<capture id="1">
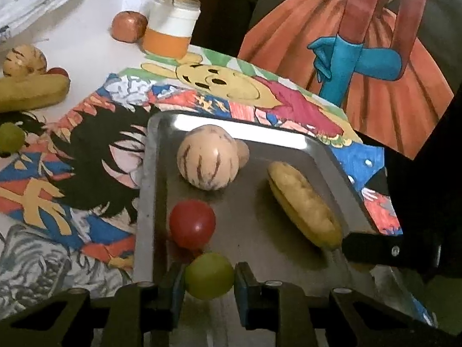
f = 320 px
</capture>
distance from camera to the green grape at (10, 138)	207 mm
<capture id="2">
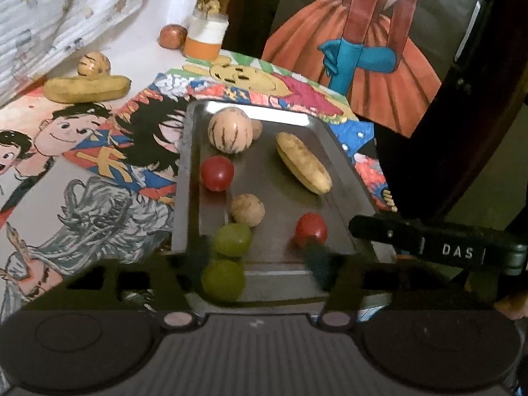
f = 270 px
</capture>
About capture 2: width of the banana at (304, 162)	30 mm
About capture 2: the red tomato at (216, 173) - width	30 mm
